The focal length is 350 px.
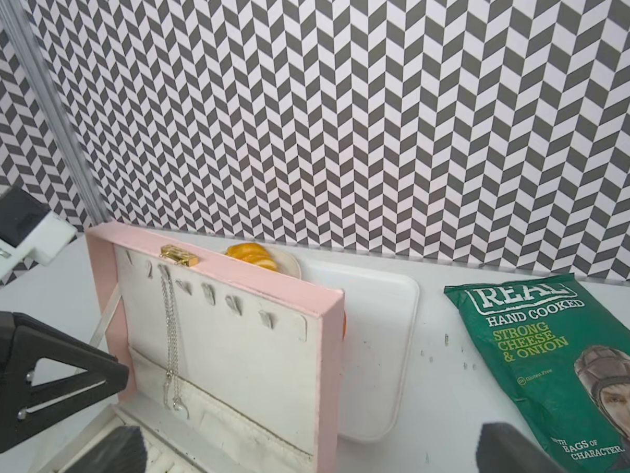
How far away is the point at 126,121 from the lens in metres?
0.674

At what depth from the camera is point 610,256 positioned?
533mm

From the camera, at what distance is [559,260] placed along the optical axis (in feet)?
1.830

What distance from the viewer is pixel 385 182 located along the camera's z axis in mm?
578

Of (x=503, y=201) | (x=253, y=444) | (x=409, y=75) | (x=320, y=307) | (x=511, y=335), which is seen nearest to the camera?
(x=320, y=307)

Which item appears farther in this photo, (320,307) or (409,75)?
(409,75)

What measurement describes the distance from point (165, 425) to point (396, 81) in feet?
1.574

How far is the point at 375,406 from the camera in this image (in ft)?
1.290

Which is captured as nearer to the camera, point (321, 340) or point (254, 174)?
point (321, 340)

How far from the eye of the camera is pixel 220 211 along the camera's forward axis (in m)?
0.710

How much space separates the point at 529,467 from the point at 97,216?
967 mm

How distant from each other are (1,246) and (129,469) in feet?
0.652

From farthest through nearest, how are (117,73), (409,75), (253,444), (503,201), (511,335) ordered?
(117,73), (503,201), (409,75), (511,335), (253,444)

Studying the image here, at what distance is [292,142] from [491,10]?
1.013 feet

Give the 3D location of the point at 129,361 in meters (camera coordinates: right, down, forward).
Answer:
(-0.182, 0.114, 0.328)

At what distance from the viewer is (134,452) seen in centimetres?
8.8

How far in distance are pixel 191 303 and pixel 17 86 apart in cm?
71.1

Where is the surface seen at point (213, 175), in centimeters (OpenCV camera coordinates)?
(-20.2, -11.3, 67.4)

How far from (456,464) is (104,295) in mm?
357

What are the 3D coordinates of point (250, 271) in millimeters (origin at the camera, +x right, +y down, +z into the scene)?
(-42, 21, 222)

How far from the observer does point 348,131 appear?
55.3cm

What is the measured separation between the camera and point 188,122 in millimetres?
631

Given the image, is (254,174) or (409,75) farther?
(254,174)
